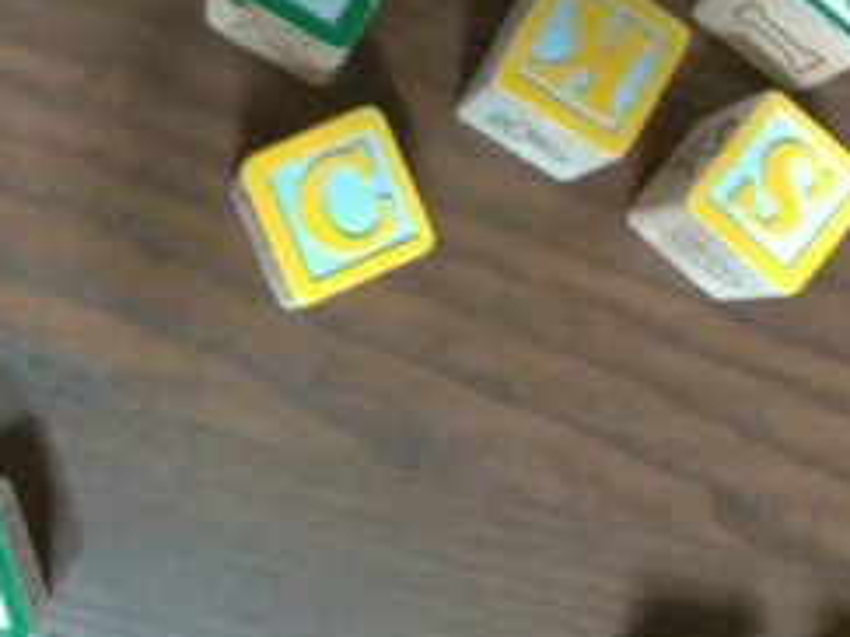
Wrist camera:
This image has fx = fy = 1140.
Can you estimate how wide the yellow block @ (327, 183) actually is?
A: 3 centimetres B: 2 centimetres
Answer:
A
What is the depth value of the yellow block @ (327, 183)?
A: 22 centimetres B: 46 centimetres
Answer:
A
